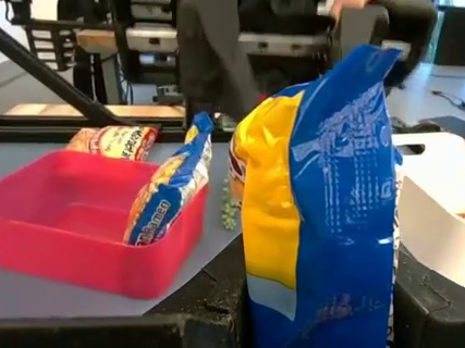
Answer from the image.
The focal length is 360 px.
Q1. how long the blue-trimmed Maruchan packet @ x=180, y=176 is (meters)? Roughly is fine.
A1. My estimate is 0.11 m.

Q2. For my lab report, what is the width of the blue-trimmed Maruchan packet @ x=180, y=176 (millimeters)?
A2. roughly 33 mm

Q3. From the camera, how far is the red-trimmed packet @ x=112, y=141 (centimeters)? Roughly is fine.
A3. 46 cm from the camera.

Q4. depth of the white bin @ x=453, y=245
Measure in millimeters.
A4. Estimated at 315 mm.

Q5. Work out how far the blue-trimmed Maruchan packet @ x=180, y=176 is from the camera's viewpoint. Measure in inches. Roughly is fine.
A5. About 10 in.

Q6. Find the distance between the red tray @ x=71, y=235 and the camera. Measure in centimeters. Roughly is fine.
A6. The depth is 27 cm.

